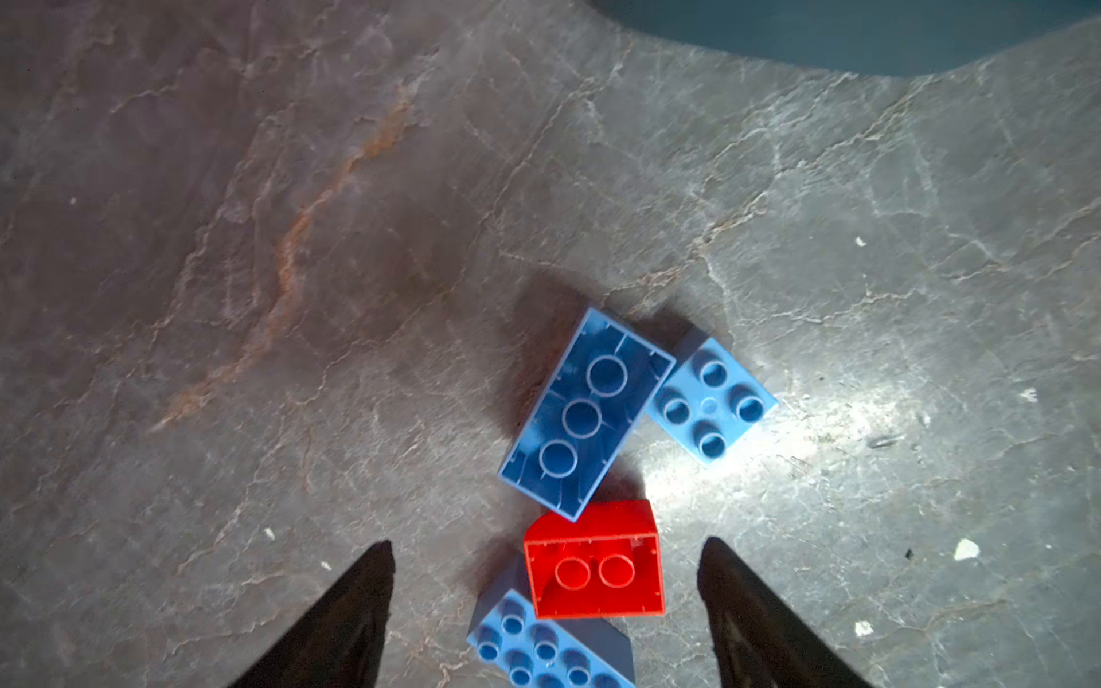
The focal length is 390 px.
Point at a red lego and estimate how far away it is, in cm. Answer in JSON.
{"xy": [594, 560], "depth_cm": 15.1}
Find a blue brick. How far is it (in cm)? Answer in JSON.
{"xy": [613, 368], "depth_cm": 12.8}
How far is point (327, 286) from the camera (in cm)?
15.1
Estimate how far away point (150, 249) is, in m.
0.155
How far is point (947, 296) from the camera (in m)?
0.131
